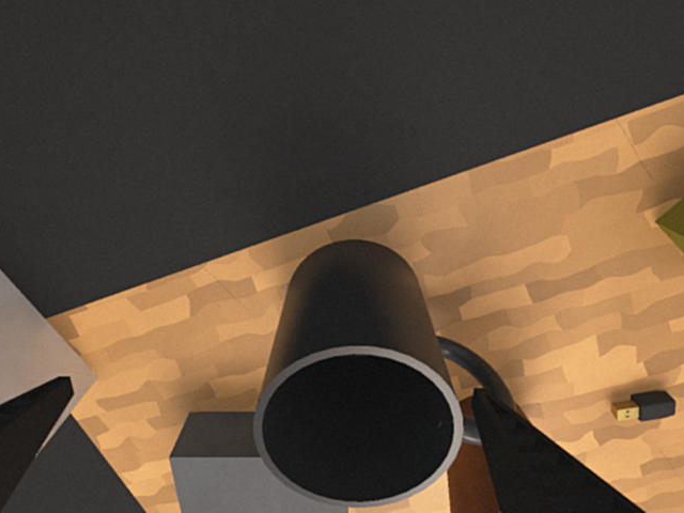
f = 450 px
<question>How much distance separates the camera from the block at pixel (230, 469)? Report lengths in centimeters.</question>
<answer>24.6 cm</answer>
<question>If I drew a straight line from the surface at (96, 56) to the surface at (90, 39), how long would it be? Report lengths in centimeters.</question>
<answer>0.7 cm</answer>
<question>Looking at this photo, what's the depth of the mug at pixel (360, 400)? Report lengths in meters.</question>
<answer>0.221 m</answer>
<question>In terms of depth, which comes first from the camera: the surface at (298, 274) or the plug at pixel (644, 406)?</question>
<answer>the surface at (298, 274)</answer>
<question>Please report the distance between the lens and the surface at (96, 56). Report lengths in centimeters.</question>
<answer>19.8 cm</answer>
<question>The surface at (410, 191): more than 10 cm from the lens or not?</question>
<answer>yes</answer>
